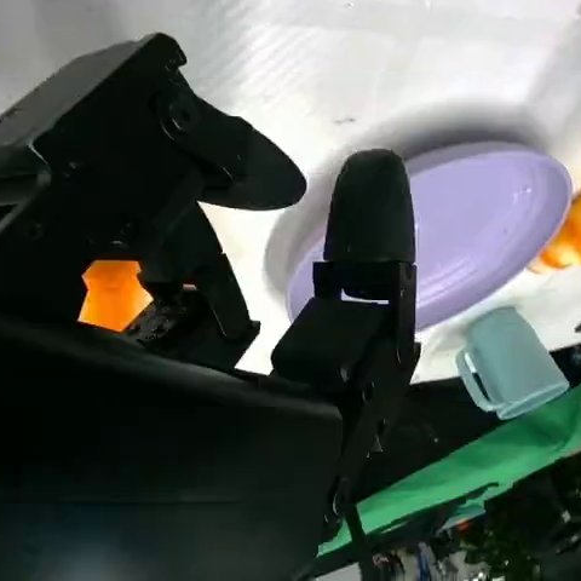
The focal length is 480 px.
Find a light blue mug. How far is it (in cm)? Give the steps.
Position in the image: (510, 374)
Opposite edges: (474, 322), (532, 408)
Size in pixels = sqrt((532 - 474)**2 + (408 - 322)**2) = 104 px
Physical size ~ 10.7 cm
Depth = focal length * physical size / size in pixels = 480 * 10.7 / 104 = 49.4 cm
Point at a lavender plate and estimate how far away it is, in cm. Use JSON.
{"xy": [490, 200], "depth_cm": 31.0}
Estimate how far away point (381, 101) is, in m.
0.21
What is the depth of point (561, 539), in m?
1.90
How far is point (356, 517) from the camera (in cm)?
77.6
